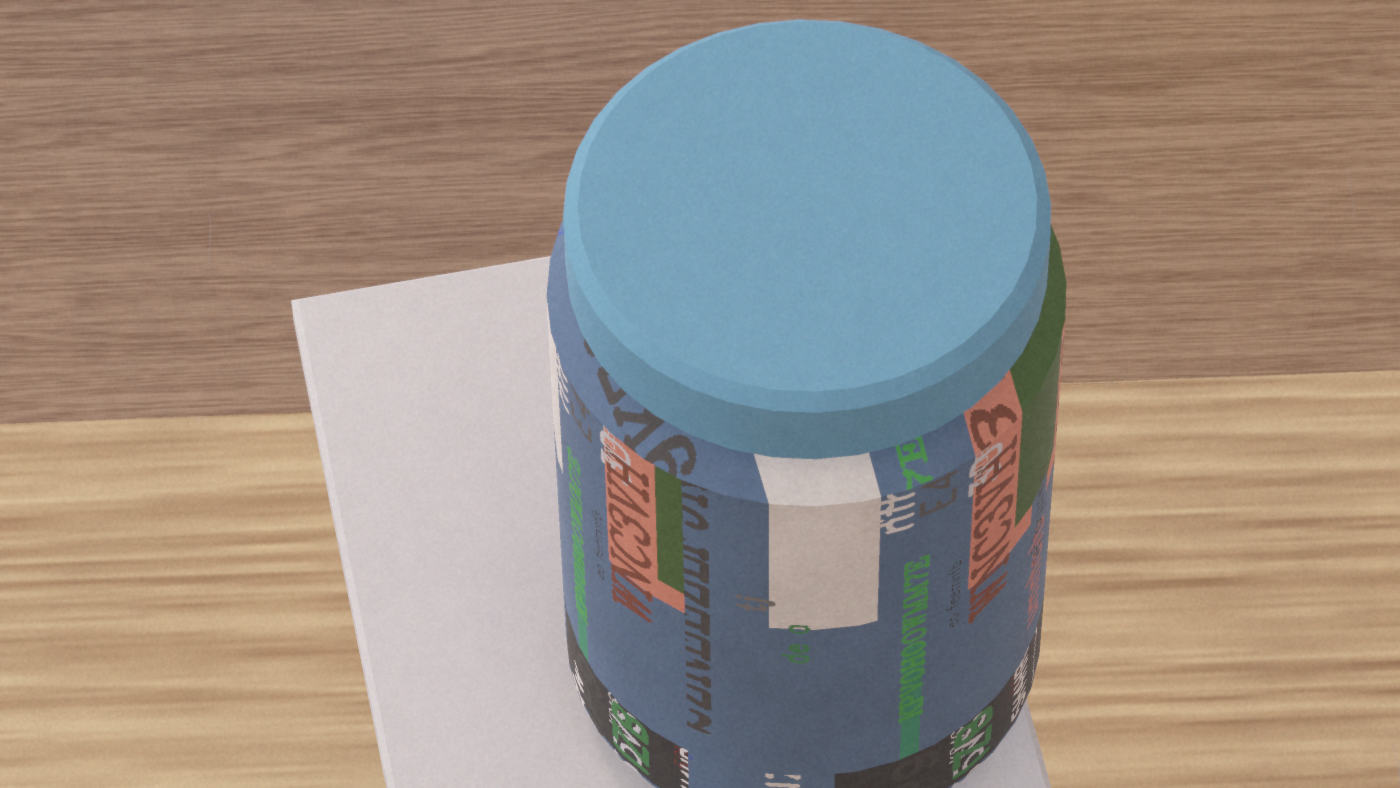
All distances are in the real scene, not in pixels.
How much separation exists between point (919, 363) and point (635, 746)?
0.107m

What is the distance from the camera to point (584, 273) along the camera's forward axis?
737 millimetres

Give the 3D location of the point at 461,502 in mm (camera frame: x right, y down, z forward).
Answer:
(-37, 17, 850)

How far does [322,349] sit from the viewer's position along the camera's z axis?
867 millimetres

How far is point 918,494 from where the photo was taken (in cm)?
74.2

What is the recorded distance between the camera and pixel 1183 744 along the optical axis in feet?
3.815

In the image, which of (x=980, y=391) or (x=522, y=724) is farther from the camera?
(x=522, y=724)

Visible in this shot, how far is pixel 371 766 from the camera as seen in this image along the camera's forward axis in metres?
1.162

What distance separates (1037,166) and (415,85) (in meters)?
1.455

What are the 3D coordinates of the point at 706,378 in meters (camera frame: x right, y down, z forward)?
(0.001, -0.002, 0.726)

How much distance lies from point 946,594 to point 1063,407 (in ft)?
1.470

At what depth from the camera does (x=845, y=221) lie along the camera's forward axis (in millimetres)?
740

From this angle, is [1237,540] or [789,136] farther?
[1237,540]

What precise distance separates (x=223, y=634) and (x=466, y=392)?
0.329 metres

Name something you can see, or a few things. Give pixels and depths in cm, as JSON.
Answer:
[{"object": "jar", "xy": [805, 412], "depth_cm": 72.5}]

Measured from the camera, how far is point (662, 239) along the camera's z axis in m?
0.738

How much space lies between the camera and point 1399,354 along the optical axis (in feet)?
6.926
